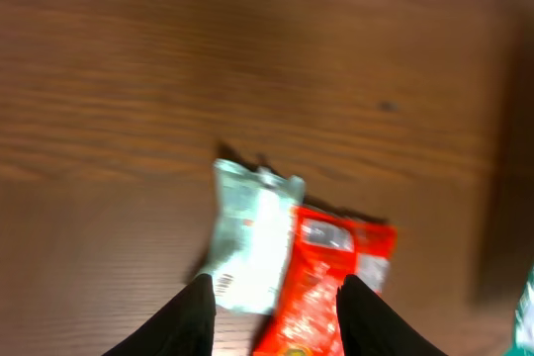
To line the red packet near 342,246 up horizontally with the mint-green packet near 258,196 in the image, which way should it slide, left or right?
Options: left | right
=> left
Which direction, as seen by the camera, would carry the red packet near 342,246 away from the mint-green packet near 258,196 rather than toward it: left or right?
Options: left | right
=> right
